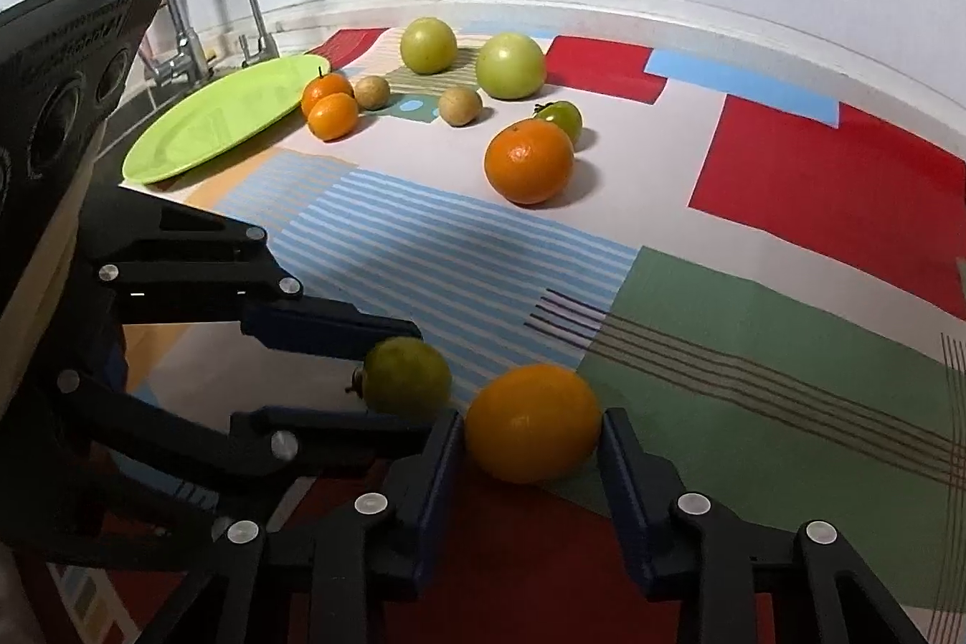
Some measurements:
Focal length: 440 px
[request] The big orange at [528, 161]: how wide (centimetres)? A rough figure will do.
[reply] That'd be about 4 centimetres.
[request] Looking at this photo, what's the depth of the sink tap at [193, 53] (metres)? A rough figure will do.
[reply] Roughly 0.48 metres from the viewpoint.
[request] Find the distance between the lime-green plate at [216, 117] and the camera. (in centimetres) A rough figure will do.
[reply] Depth: 32 centimetres.
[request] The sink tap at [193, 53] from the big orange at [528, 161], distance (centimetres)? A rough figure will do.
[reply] About 72 centimetres.
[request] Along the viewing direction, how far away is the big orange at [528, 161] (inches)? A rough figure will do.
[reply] 7 inches.
